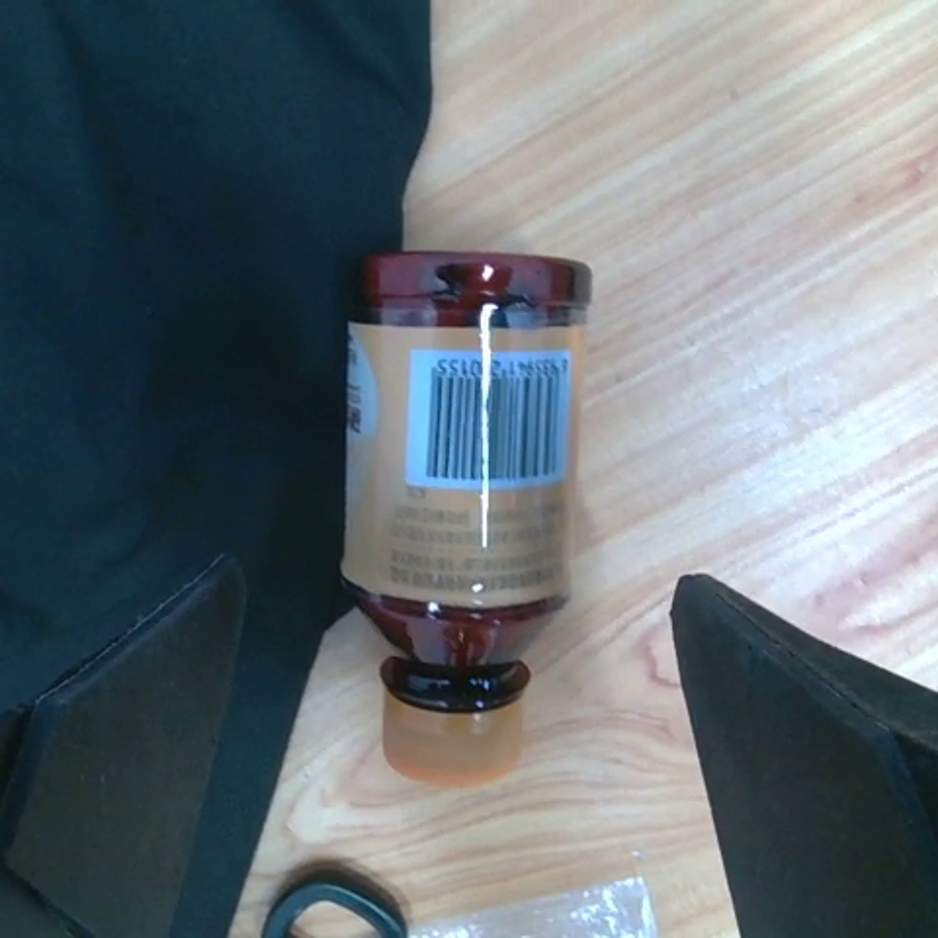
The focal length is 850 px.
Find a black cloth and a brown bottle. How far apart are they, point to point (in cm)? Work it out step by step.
Black cloth: pixel (2, 219), depth ≈ 15.3 cm
Brown bottle: pixel (464, 356), depth ≈ 13.9 cm
Gap in the image plane ≈ 8.9 cm
Depth gap = 15.3 − 13.9 = 1.4 cm
Distance = √(gap in the image plane² + depth gap²) = √(8.9² + 1.4²) = 9.0 cm
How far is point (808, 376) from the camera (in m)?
0.180
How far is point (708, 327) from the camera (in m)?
0.179
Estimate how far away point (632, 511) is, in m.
0.186
